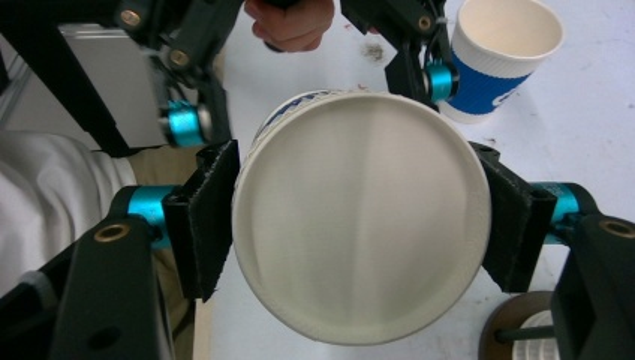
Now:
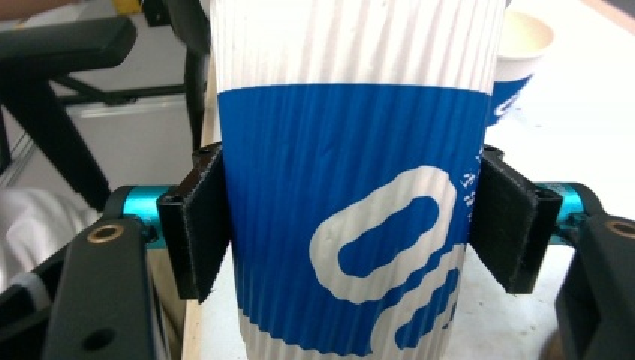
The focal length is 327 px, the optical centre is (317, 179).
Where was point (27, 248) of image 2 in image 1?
[57, 194]
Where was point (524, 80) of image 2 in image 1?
[522, 78]
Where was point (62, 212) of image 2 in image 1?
[81, 159]
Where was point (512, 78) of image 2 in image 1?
[513, 76]
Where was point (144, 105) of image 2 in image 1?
hidden
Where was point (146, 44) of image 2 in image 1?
out of view
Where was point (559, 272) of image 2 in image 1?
hidden
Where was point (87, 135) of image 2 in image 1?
[85, 59]
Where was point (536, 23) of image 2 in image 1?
[548, 19]
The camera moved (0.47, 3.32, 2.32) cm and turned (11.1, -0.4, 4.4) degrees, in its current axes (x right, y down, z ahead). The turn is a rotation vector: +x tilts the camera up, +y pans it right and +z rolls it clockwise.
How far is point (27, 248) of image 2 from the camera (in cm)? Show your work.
Match in image 1: (57, 194)
Lens distortion: small
Corrected for the turn = (57, 194) rotated by (-11.1, 0.4, -4.4) degrees = (56, 279)
Shift in y = 279 - 248 = 31 px
Pixels from centre = 279 - 179 = 100 px
Depth = (focal length * move down - pixels from centre * move ahead) / shift = (327 * 3.32 - 100 * 2.32) / 31 = (1085.64 - 232) / 31 = 853.64 / 31 = 27.5 cm
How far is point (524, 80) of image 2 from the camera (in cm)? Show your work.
Match in image 1: (522, 78)
Lens distortion: small
Corrected for the turn = (522, 78) rotated by (-11.1, 0.4, -4.4) degrees = (511, 129)
Shift in y = 129 - 80 = 49 px
Pixels from centre = 129 - 179 = -50 px
Depth = (focal length * move down - pixels from centre * move ahead) / shift = (327 * 3.32 - (-50) * 2.32) / 49 = (1085.64 - (-116)) / 49 = 1201.64 / 49 = 24.5 cm
